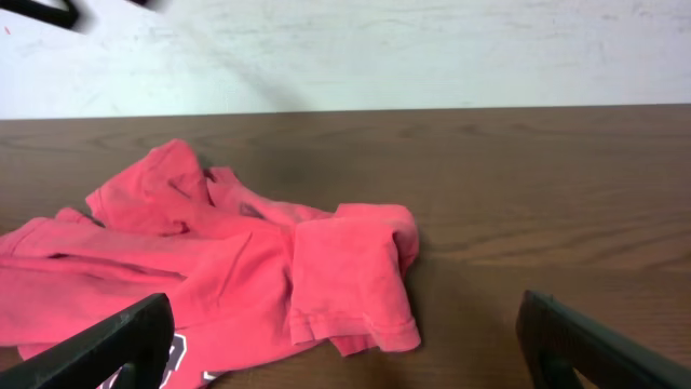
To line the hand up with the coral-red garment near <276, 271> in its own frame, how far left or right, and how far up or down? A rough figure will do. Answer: Left 5 cm and down 10 cm.
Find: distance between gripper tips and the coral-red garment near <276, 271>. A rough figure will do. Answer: 19 cm.
